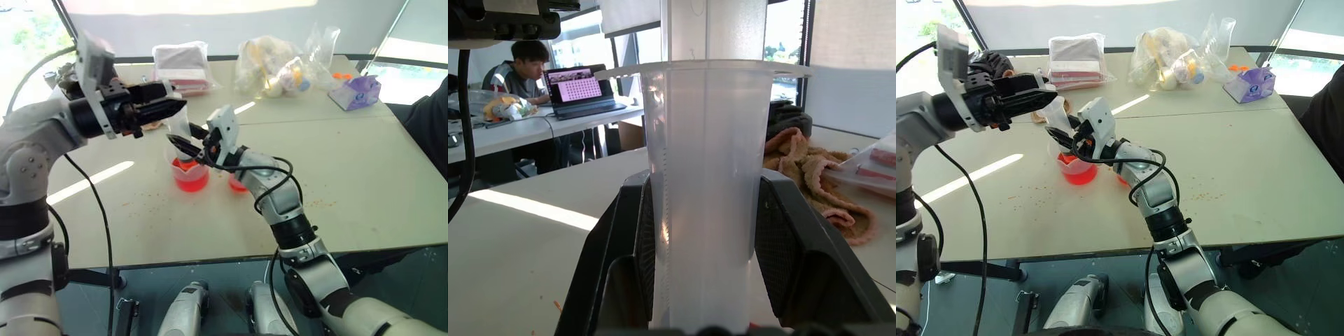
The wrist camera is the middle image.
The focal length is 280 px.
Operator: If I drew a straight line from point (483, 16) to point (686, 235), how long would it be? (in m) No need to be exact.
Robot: 0.10 metres
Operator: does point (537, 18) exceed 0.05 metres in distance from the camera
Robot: yep
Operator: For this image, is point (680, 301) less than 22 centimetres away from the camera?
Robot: yep
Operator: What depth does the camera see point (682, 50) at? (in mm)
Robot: 76 millimetres
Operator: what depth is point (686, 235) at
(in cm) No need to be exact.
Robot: 8 centimetres
